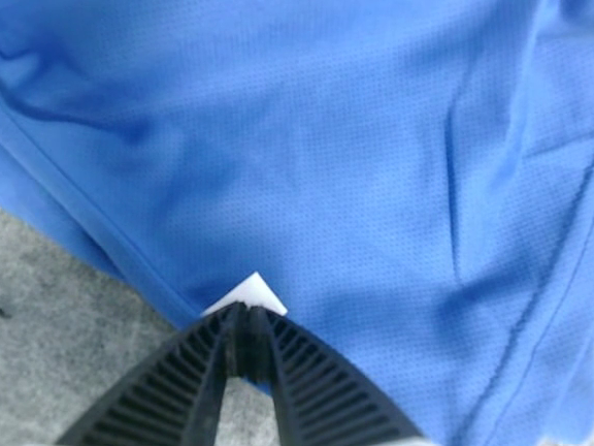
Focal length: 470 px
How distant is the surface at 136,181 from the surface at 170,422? 3.0 inches.
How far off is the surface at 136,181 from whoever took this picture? 5.4 inches.
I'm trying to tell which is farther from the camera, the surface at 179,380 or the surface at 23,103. The surface at 23,103.
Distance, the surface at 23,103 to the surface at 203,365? 3.8 inches.
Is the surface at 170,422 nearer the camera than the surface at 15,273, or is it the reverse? The surface at 170,422.
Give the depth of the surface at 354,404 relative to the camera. 3.5 inches.
